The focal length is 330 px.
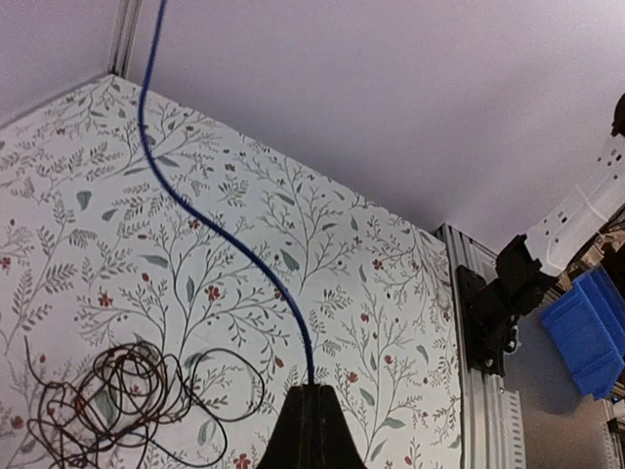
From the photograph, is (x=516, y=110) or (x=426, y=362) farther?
(x=516, y=110)

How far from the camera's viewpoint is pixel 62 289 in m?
0.240

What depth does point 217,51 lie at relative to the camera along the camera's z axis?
51.1cm

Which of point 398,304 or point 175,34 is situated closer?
point 398,304

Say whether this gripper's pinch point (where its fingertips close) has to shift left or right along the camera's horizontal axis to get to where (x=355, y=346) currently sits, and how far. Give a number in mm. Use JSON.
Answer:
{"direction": "right", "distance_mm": 50}

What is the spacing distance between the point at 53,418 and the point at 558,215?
550mm

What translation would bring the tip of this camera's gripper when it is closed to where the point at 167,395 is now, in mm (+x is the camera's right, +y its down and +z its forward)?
(-114, 80, 134)

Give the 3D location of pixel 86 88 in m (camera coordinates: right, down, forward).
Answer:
(-0.378, -0.240, 0.443)

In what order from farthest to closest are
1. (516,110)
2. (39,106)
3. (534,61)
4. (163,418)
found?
(516,110), (534,61), (39,106), (163,418)

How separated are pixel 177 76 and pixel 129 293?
452 mm

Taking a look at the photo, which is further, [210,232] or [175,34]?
[175,34]

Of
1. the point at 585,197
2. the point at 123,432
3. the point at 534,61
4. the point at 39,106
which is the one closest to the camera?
the point at 123,432

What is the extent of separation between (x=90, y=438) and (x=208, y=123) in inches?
18.62

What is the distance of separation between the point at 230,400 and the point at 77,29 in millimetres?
584

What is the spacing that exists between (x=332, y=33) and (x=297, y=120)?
167 mm

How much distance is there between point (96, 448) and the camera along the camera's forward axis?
17.3 cm

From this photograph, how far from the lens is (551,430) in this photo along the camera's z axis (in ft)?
1.195

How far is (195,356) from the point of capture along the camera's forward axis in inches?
10.43

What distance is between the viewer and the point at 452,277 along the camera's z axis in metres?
0.522

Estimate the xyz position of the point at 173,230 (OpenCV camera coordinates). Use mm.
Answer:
(-149, 0, 344)

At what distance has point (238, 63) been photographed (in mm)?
519

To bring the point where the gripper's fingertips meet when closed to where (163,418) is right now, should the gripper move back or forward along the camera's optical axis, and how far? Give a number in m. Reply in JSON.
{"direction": "forward", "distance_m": 0.122}

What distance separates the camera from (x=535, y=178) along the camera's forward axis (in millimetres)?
535

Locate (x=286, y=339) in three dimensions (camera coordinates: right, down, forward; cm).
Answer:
(-2.2, 10.8, 31.7)

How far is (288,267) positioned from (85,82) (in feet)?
1.626

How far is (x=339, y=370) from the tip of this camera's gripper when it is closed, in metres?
0.243

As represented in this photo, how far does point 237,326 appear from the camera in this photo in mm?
303
